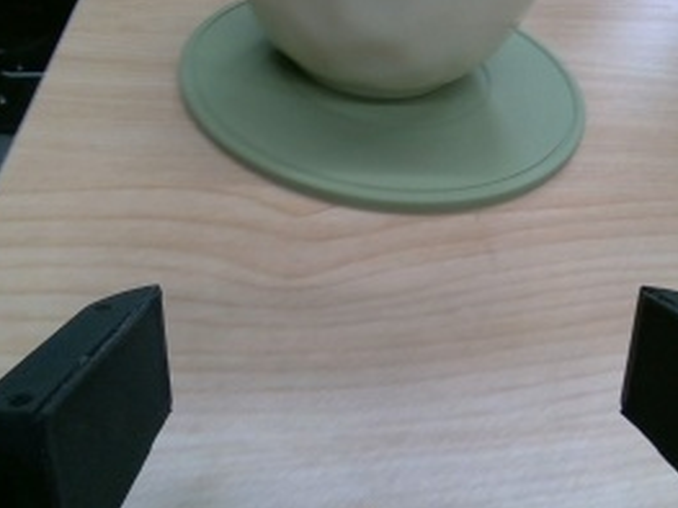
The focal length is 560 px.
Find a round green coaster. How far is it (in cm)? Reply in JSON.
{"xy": [452, 148], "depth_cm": 19.3}
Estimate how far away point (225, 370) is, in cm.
13.5
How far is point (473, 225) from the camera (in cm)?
17.5
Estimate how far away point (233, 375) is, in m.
0.134
